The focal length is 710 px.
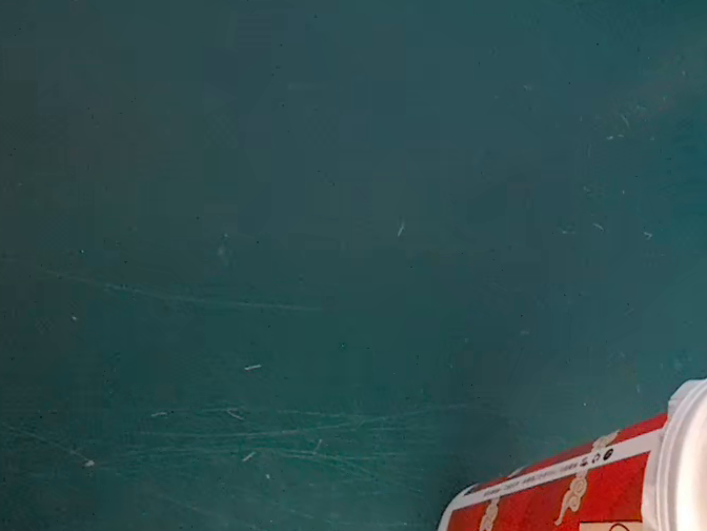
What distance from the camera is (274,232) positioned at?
1.096ft

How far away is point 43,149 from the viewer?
0.313 meters

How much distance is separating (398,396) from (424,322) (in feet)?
0.121

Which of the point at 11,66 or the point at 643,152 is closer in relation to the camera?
the point at 11,66

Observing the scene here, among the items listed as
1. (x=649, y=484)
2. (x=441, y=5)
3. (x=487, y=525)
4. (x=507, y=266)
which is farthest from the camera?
(x=441, y=5)

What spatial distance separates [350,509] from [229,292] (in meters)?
0.095

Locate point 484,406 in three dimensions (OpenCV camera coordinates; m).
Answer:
(0.061, 0.063, 0.346)

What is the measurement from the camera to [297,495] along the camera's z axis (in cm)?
30.3

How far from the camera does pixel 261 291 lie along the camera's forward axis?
32.4 cm

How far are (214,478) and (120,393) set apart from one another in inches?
1.65

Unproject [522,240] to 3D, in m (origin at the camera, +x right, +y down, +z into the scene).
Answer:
(0.087, -0.014, 0.382)

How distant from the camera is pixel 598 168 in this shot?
41.7cm

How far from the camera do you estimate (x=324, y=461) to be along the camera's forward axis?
311 millimetres

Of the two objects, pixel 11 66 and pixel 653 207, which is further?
pixel 653 207

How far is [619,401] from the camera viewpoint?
37.7 centimetres

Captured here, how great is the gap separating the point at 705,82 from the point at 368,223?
281 mm

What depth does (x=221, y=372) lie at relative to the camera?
12.13 inches

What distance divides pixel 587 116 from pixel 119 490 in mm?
304

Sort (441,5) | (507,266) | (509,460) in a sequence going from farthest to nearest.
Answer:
(441,5), (507,266), (509,460)

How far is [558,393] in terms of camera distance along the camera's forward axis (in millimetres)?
363

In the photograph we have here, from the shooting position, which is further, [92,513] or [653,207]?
[653,207]

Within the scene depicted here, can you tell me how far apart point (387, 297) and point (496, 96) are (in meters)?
0.127

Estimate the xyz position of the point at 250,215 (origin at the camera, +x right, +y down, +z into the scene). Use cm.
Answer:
(-3.7, -1.6, 33.3)
